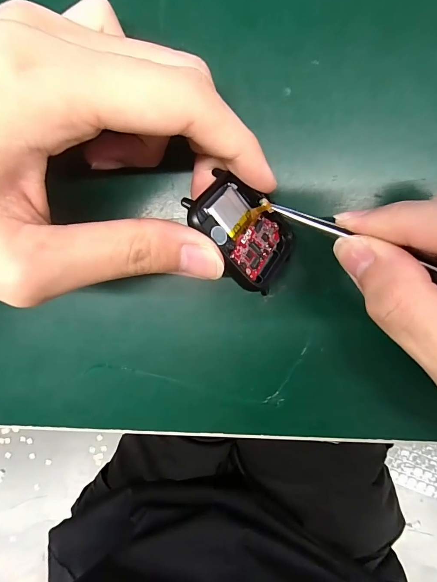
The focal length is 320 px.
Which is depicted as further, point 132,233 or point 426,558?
point 426,558

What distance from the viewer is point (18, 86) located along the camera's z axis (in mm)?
80

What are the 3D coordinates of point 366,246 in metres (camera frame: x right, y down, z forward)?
(0.052, -0.016, 0.115)

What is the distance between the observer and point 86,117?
0.291 feet

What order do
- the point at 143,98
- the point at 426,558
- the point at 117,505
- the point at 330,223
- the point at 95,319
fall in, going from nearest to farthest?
the point at 143,98 < the point at 330,223 < the point at 95,319 < the point at 117,505 < the point at 426,558

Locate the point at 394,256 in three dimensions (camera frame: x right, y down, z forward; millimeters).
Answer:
(58, -11, 107)

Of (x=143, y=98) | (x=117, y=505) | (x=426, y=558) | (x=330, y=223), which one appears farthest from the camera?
(x=426, y=558)

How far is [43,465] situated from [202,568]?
3.352ft

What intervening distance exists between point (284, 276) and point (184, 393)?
0.253ft

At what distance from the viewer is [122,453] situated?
36.9 cm

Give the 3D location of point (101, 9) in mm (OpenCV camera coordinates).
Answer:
(-43, -105, 121)

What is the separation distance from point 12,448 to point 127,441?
0.93 meters

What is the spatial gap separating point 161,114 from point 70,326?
11.2cm

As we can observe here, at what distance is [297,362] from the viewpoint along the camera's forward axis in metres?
0.16

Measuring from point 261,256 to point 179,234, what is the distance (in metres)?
0.04

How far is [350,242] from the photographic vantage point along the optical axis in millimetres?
119

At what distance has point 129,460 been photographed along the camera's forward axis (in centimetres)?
35.5

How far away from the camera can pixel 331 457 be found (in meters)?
0.30

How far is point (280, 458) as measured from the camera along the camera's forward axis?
12.49 inches

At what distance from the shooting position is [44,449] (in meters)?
1.05

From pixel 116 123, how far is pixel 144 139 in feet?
0.13

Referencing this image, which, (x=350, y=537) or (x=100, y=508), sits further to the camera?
(x=100, y=508)
